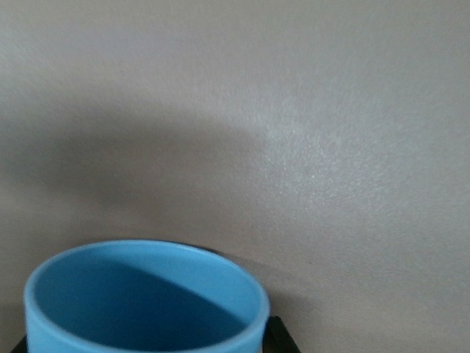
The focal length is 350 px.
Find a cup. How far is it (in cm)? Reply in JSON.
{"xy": [144, 327], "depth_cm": 15.9}
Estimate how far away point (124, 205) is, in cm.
15.3
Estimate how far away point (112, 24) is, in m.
0.143
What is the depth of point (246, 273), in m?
0.142
